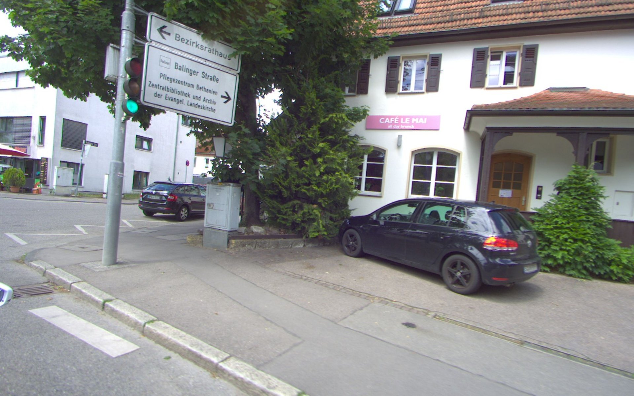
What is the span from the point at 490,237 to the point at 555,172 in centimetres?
519

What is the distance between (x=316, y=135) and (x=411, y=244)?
3081 mm

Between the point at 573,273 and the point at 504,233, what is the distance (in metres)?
3.10

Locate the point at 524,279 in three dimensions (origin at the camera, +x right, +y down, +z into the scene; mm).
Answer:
(3194, 1080, 5059)

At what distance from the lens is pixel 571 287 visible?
20.3ft

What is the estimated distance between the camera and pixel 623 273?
6.66m

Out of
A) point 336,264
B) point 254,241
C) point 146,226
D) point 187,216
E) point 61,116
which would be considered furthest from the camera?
point 61,116

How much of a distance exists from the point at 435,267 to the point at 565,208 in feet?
12.1

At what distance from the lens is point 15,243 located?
6462mm

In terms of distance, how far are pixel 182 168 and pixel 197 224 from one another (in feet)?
57.7

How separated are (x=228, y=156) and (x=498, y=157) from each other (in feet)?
24.1

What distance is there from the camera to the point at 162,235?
8788 mm

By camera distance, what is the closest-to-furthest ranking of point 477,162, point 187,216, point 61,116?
1. point 477,162
2. point 187,216
3. point 61,116

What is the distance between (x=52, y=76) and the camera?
6603 millimetres

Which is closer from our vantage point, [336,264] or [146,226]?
[336,264]

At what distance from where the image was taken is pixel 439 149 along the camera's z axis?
9.72 m

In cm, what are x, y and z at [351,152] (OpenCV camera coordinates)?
(81, -129, 807)

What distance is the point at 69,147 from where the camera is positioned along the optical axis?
1964 cm

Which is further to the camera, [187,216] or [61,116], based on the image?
[61,116]

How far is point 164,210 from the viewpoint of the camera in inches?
474

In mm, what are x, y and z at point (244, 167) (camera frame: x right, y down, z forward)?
(-1584, -818, 6978)

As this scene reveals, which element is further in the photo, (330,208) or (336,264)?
(330,208)

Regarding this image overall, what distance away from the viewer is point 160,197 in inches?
479
